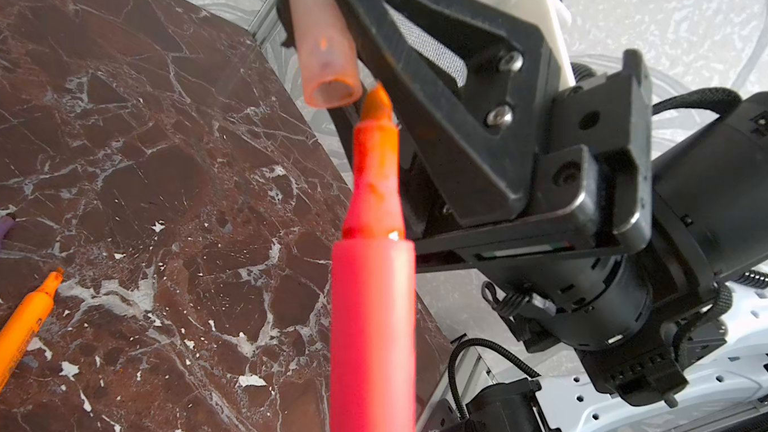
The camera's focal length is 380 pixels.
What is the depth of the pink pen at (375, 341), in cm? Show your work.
True size: about 1.4 cm
Edge pixels: (331, 341), (415, 341)
Size in the image = 415 - 331 = 84 px
Distance from the camera = focal length * true size / size in the image = 380 * 1.4 / 84 = 6.3 cm
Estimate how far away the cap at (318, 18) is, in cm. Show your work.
True size: about 1.3 cm
Edge pixels: (293, 23), (342, 14)
Size in the image = sqrt((342 - 293)^2 + (23 - 14)^2) = 50 px
Distance from the camera = focal length * true size / size in the image = 380 * 1.3 / 50 = 9.9 cm
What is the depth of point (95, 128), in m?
0.355
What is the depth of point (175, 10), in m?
0.579
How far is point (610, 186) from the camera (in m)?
0.107
